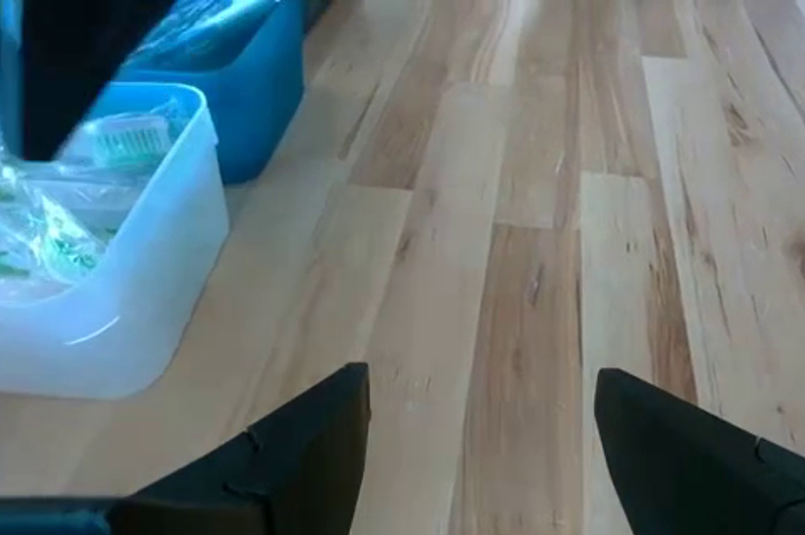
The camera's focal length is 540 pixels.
### Find the gripper displacement, left-right and up-down in the camera view, that aligns it with the blue bin at <258, 92>.
Left by 10.0 cm; up by 6.4 cm

### What's the forward offset of the blue bin at <258, 92> from the fingertips along the tool axis?
19.4 cm

